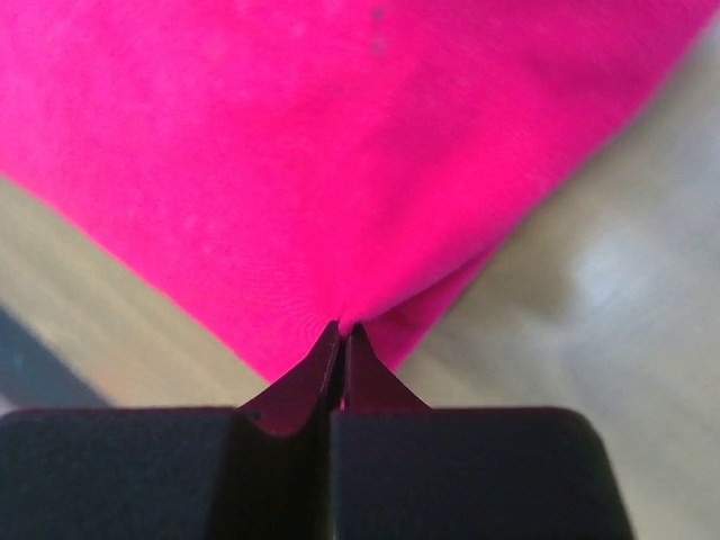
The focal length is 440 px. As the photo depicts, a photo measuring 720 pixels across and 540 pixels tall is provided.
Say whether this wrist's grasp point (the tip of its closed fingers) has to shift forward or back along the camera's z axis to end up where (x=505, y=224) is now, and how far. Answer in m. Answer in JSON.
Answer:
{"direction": "back", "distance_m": 0.027}

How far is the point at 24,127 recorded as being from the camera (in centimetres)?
18.9

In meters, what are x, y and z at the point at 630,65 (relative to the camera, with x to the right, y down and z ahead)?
(0.059, -0.045, 0.095)

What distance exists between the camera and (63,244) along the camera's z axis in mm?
224

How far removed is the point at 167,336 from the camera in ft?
0.744

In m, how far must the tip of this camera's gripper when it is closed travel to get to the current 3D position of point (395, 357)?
0.024

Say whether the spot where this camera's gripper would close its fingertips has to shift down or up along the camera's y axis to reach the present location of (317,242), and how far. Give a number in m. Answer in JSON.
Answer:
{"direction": "up", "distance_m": 0.030}

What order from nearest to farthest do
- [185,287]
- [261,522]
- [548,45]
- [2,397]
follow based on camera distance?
[261,522], [548,45], [185,287], [2,397]

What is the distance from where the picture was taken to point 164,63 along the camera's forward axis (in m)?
0.146

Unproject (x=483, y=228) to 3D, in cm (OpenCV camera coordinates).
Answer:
(3.4, -1.2, 12.4)

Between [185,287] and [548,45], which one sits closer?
[548,45]

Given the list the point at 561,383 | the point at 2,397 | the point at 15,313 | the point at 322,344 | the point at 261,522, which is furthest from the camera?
the point at 2,397

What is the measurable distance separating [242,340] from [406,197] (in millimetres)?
103

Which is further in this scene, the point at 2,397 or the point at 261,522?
the point at 2,397

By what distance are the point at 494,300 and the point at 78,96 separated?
0.173 metres

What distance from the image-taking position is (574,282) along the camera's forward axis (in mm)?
126

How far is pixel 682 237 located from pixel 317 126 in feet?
0.338

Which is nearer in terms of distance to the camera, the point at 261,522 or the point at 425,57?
the point at 261,522

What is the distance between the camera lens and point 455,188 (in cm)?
12.3

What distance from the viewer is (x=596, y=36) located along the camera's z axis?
9.5cm

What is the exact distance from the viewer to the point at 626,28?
0.305ft

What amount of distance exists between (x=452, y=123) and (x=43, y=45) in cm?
15.8

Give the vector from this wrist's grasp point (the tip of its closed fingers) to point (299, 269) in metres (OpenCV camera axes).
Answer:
(-0.017, -0.021, 0.014)

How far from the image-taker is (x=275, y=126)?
0.140m

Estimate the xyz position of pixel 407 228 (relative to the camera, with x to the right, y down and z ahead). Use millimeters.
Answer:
(14, -13, 135)

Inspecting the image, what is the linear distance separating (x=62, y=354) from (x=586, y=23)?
33.4 centimetres

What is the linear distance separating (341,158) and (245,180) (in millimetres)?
40
